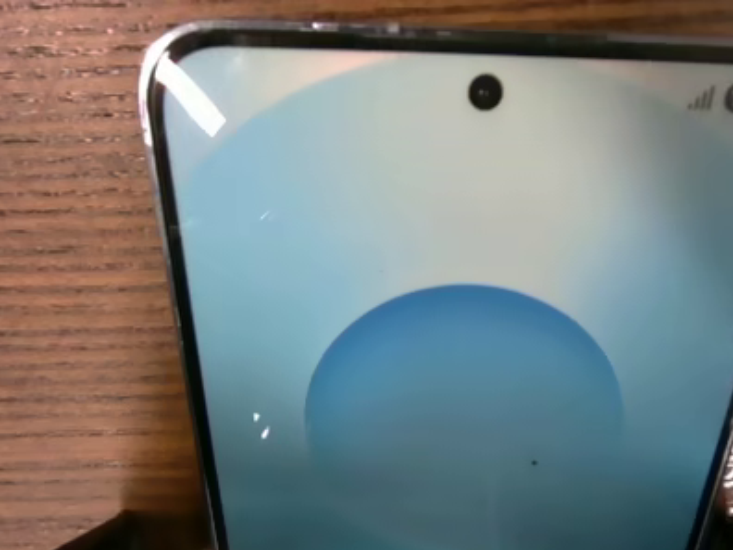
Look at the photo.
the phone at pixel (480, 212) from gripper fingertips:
56 mm
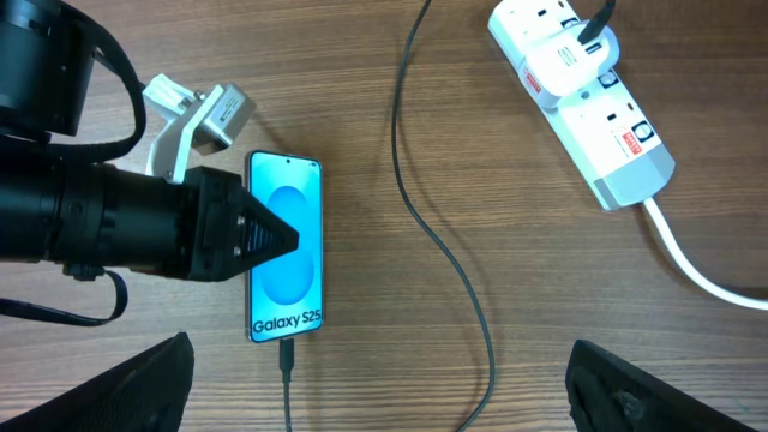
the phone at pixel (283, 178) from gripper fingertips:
240 mm
